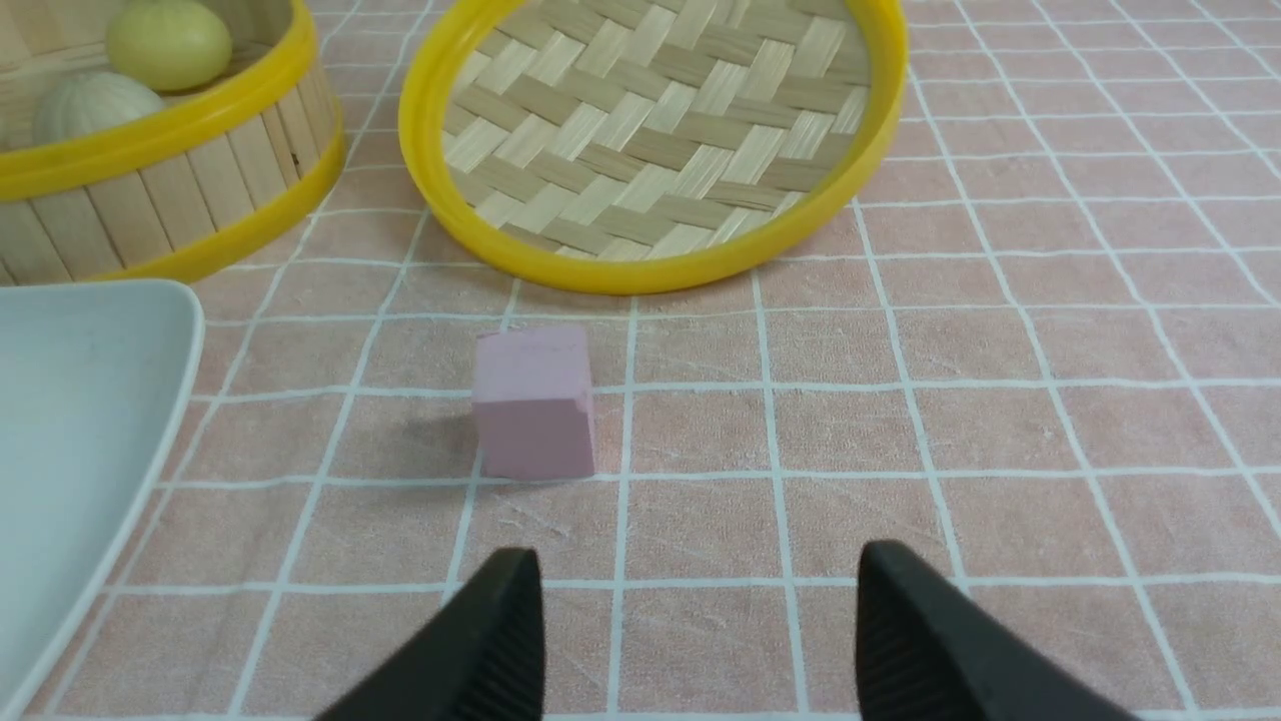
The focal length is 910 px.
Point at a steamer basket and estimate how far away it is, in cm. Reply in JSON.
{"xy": [643, 136], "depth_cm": 40.8}
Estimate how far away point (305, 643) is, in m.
0.244
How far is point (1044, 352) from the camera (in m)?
0.320
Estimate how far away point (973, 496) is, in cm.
27.3
